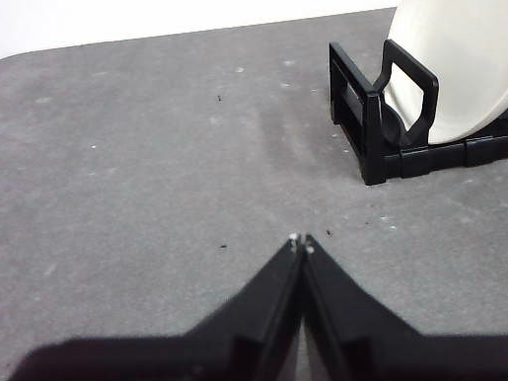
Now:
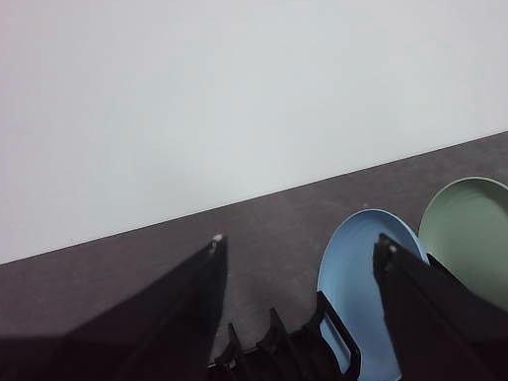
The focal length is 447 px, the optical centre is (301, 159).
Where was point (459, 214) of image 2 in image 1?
out of view
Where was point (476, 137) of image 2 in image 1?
out of view
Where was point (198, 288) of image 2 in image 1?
on the gripper
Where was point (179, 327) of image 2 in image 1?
on the gripper
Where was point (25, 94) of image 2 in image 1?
out of view
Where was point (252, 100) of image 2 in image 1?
out of view
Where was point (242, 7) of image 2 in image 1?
out of view
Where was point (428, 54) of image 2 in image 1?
out of view
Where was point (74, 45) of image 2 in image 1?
out of view
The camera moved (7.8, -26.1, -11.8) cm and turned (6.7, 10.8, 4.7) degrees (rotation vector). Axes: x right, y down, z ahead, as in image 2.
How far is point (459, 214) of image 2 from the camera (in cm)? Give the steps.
Match in image 1: out of view, so can't triangulate
Depth ≈ 63.4 cm
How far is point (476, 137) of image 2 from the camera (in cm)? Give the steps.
Match in image 1: out of view, so can't triangulate
Depth ≈ 111.6 cm
